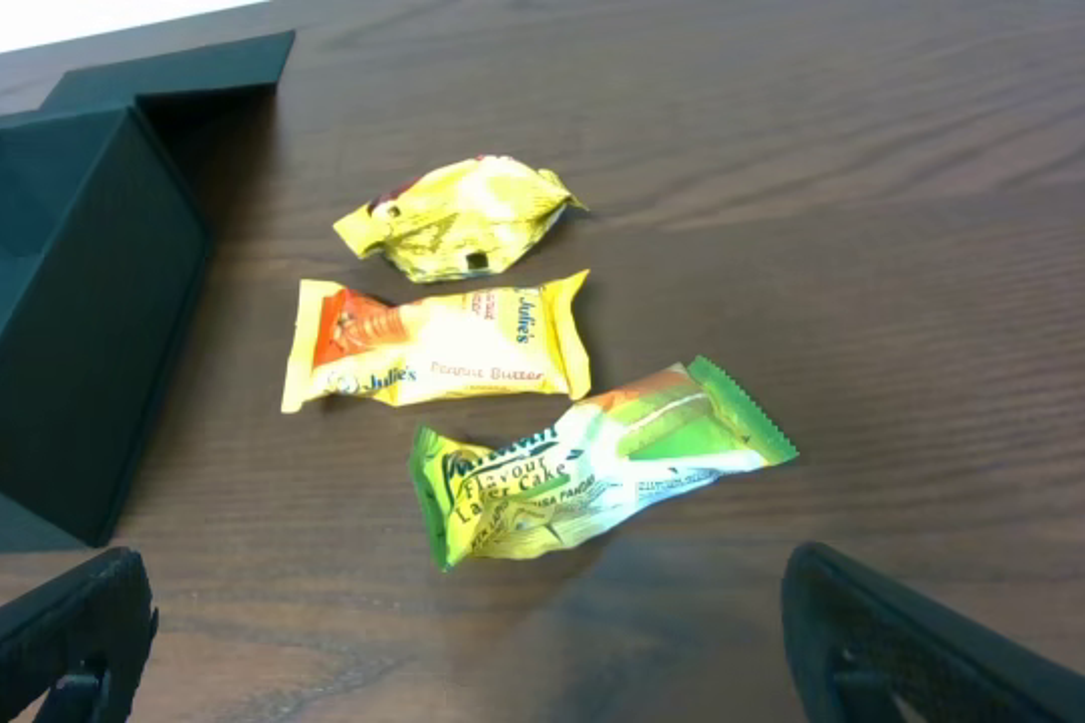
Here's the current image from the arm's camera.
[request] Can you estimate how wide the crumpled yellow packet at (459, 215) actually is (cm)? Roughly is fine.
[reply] 5 centimetres
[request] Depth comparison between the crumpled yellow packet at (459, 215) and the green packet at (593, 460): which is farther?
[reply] the crumpled yellow packet
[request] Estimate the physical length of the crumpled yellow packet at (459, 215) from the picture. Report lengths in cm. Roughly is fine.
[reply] 9 centimetres
